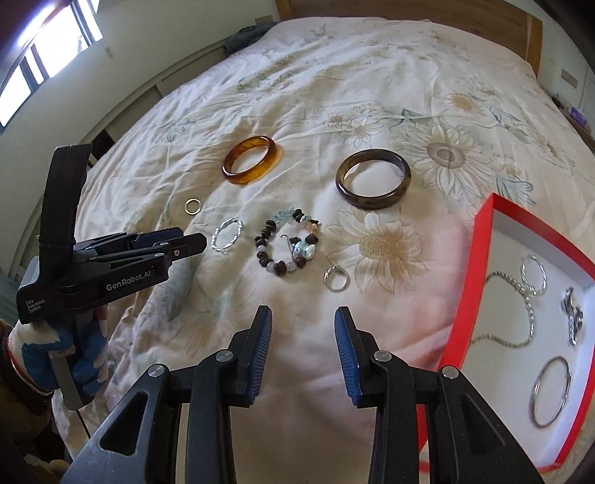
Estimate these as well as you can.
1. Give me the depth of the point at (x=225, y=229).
Roughly 0.232 m from the viewpoint.
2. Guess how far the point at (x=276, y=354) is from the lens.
About 0.167 m.
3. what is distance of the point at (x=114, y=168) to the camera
It's roughly 0.395 m from the lens.
